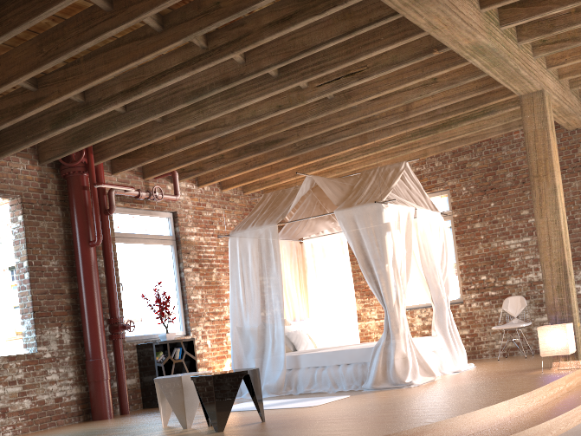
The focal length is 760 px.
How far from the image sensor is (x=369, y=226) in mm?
8797

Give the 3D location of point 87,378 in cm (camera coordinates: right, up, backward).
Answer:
(-240, -190, -893)

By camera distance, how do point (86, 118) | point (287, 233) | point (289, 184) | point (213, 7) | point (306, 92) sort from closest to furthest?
point (213, 7) → point (86, 118) → point (306, 92) → point (287, 233) → point (289, 184)

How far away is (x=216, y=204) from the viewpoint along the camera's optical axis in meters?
12.0

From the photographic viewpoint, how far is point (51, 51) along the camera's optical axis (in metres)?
6.50

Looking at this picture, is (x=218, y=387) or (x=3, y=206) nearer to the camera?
(x=218, y=387)

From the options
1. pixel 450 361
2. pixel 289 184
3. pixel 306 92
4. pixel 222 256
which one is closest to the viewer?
pixel 306 92

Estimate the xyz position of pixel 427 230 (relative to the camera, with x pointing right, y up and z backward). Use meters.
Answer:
(1.71, -0.16, -9.61)

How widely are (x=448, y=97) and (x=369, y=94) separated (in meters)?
1.28

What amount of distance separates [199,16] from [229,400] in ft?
10.4

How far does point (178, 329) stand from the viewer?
35.5ft

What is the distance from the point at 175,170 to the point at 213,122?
5.32 feet

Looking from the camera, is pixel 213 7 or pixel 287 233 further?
pixel 287 233

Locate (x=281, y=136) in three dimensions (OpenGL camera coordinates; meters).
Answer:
(-0.12, 1.05, -10.16)

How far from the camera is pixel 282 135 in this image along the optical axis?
10.2m

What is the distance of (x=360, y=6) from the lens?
6.98 metres

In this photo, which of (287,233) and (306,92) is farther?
(287,233)

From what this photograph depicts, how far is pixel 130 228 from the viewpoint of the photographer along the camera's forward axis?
10.4 meters

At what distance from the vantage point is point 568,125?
1068 centimetres

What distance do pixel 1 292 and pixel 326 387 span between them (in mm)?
19292

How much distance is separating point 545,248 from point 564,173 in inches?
114

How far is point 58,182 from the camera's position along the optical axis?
935cm

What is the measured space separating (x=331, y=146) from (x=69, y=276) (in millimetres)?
4133
